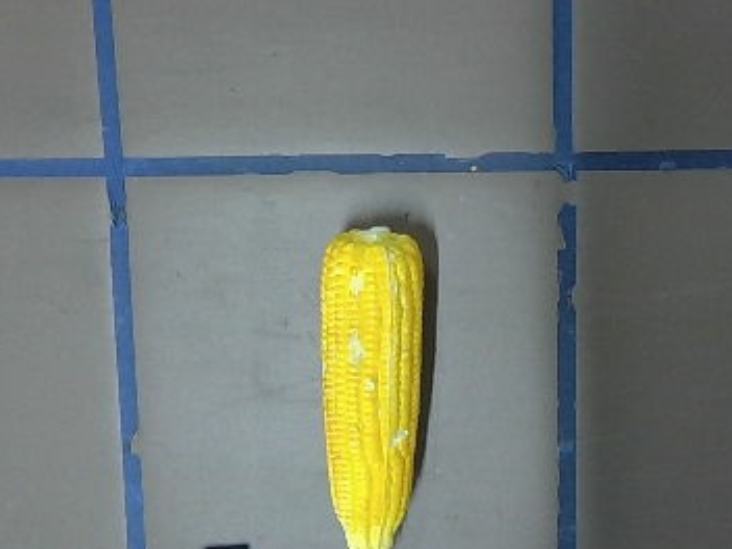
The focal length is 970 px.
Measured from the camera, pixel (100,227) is 21.1 in away.
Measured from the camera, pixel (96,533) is 22.7 in away.
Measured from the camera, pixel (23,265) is 21.5 in away.
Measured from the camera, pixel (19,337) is 21.9 in away.
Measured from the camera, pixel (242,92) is 20.0 in away.
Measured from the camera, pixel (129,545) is 22.6 in away.
